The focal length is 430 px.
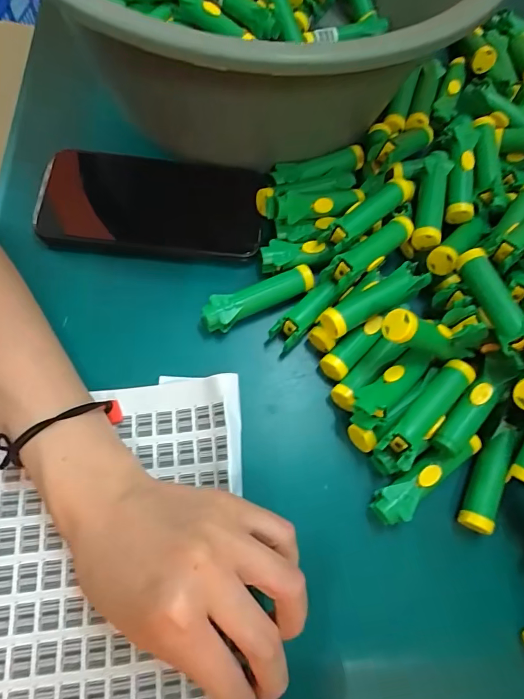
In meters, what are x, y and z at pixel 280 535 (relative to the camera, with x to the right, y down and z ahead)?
(0.009, 0.093, 0.217)

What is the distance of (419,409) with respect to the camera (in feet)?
0.874

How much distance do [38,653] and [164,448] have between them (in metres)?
0.124

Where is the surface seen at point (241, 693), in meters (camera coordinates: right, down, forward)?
(-0.010, 0.164, 0.208)

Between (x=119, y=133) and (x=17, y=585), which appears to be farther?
(x=119, y=133)

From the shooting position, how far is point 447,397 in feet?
0.887

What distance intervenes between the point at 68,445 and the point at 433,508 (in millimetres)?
228

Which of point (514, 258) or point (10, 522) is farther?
point (514, 258)

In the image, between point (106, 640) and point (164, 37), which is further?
point (106, 640)

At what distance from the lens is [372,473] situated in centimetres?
28.9

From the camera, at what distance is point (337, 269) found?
295 mm

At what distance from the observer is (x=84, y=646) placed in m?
0.234

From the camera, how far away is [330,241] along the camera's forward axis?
31.5 cm

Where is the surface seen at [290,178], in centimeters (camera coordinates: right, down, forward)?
(2.2, -13.0, 32.9)

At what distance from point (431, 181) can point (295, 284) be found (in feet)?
0.439

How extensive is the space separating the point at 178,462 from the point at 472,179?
296 mm

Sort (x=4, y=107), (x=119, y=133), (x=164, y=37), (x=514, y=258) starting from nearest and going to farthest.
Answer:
(x=164, y=37) < (x=514, y=258) < (x=119, y=133) < (x=4, y=107)

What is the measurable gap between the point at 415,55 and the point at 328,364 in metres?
0.181

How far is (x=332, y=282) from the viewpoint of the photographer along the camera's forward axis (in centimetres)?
30.3

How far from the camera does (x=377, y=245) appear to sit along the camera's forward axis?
0.984 feet

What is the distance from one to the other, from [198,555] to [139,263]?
215mm

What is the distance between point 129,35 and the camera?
212 millimetres

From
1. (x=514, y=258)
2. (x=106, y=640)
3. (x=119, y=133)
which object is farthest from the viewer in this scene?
(x=119, y=133)
